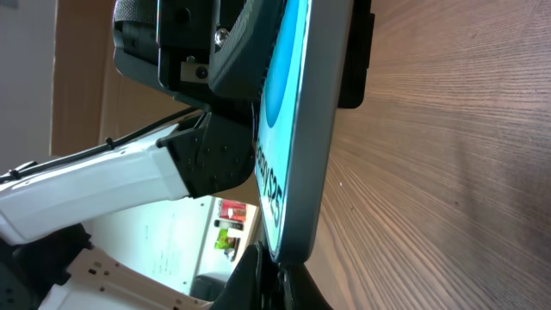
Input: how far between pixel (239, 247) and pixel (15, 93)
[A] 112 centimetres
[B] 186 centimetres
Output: [B]
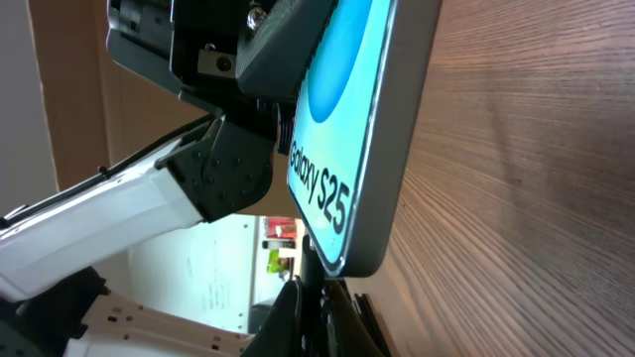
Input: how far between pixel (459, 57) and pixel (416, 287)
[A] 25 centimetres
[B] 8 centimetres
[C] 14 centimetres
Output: [A]
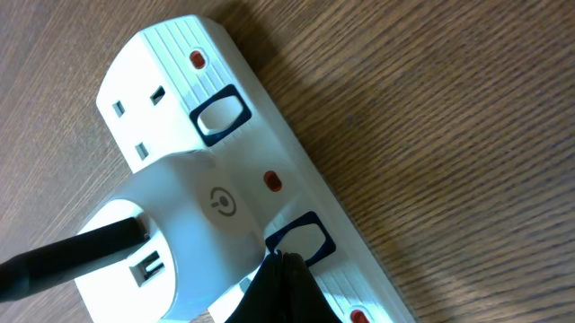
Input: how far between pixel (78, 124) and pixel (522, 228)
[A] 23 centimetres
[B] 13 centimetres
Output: [A]
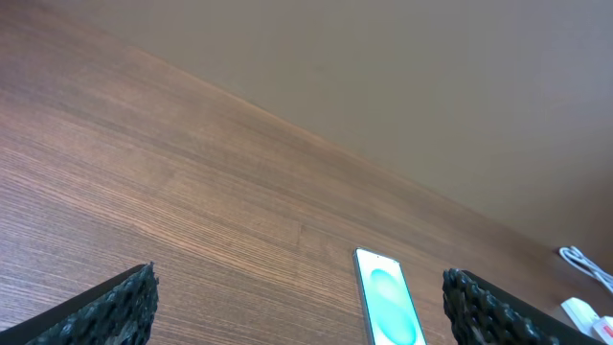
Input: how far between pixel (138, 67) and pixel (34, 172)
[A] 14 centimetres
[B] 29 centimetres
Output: [B]
